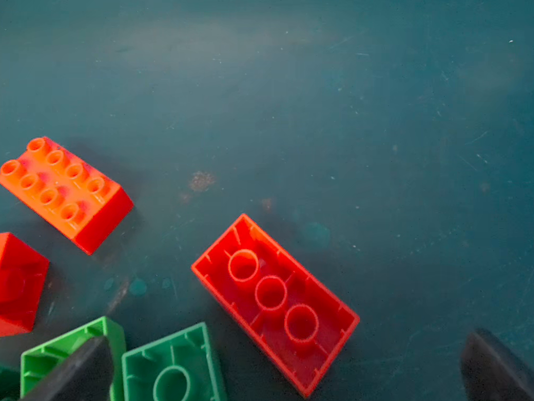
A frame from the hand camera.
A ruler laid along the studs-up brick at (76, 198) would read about six centimetres.
